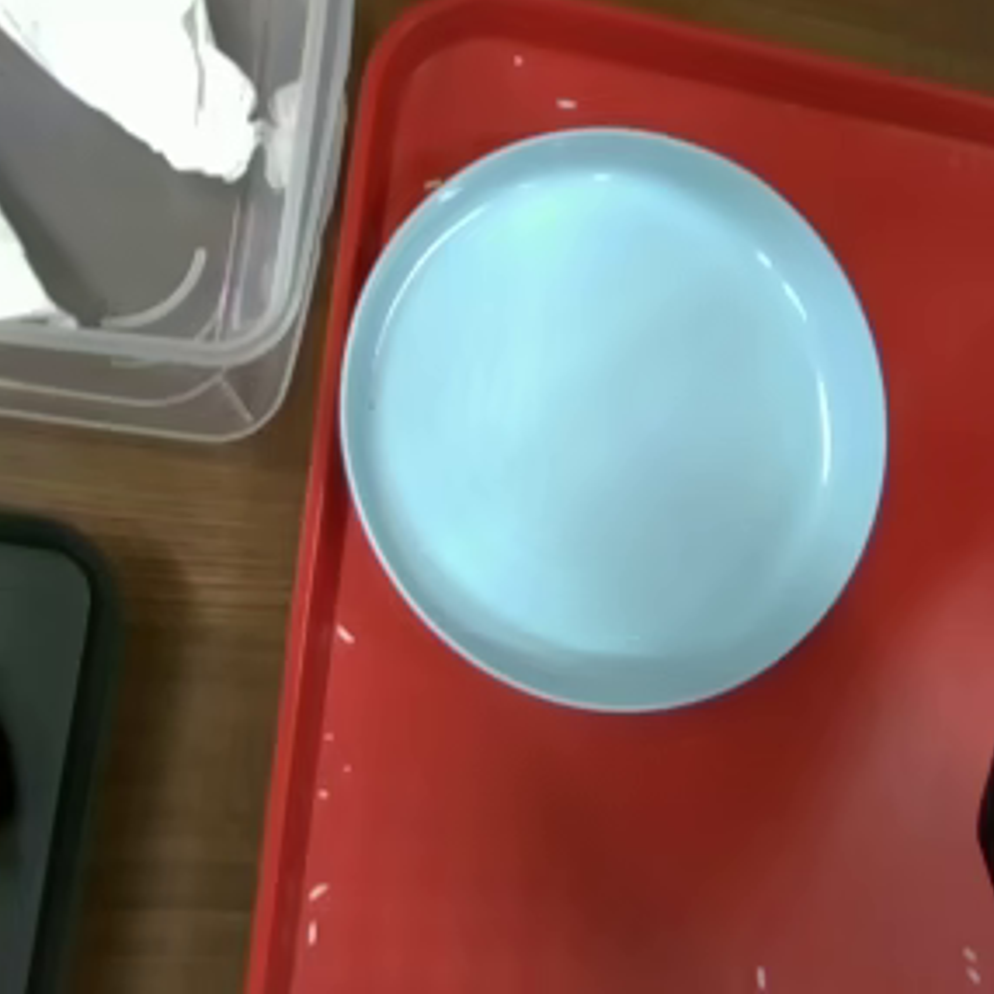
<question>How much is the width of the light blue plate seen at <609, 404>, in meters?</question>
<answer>0.187 m or so.</answer>
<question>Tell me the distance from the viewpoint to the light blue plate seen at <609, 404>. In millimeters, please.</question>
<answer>Around 375 mm.</answer>
